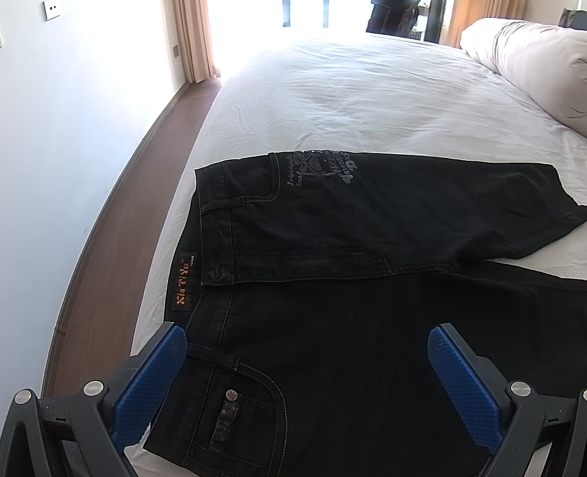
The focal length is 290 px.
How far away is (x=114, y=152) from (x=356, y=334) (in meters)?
1.47

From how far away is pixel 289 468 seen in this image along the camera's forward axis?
19.2 cm

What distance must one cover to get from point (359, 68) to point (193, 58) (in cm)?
170.2

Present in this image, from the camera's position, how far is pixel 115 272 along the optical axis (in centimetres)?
106.3

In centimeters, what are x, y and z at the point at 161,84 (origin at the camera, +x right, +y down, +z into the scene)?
(-89.6, -102.5, 161.1)

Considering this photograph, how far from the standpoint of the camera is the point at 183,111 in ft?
6.03

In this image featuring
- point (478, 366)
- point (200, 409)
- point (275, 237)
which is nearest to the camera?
point (478, 366)

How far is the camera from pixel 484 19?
1.01 meters

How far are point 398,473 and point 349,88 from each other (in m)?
0.76

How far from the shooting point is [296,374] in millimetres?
249

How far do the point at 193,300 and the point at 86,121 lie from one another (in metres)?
1.19

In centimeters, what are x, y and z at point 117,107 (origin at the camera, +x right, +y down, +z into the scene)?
(-90.0, -66.2, 117.4)

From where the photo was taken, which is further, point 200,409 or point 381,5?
point 381,5

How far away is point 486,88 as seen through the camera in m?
0.82

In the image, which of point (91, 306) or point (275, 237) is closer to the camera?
point (275, 237)

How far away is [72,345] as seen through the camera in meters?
0.86

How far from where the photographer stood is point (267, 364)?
0.830 ft

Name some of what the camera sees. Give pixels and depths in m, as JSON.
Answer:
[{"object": "pants", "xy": [363, 316], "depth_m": 0.284}, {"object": "bed", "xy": [363, 91], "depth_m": 0.658}]
